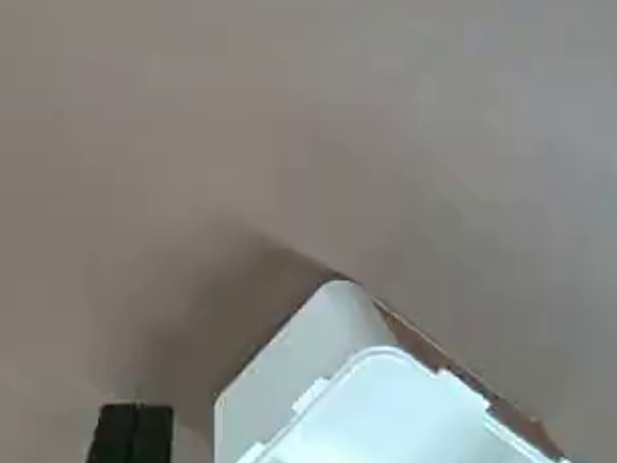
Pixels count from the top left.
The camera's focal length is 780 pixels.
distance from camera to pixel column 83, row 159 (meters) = 0.454
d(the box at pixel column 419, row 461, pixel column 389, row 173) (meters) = 0.213
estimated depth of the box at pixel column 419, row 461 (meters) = 0.569
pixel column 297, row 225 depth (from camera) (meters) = 0.495
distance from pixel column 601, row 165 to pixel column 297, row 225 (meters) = 0.192
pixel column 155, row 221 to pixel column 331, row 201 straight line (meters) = 0.110
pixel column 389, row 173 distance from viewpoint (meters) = 0.492
